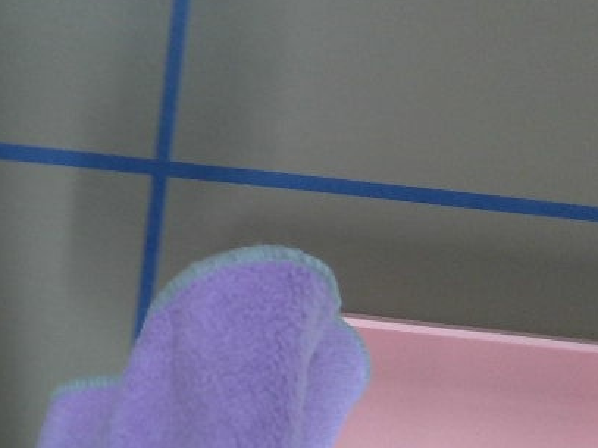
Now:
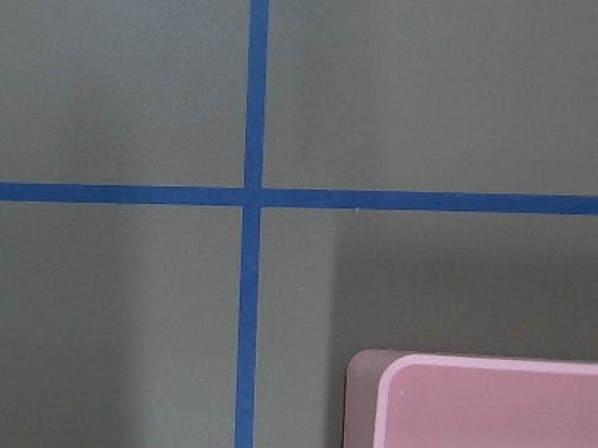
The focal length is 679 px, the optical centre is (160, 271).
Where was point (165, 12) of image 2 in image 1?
out of view
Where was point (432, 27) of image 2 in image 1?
out of view
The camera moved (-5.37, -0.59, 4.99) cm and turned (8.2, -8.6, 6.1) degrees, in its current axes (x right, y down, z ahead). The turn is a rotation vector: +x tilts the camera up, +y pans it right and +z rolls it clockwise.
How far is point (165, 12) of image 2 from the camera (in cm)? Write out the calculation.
Same point in image 1: out of view, so can't triangulate
Depth by eye ~ 37.6 cm
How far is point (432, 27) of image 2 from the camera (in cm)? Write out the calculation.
Same point in image 1: out of view, so can't triangulate
Depth by eye ~ 36.7 cm
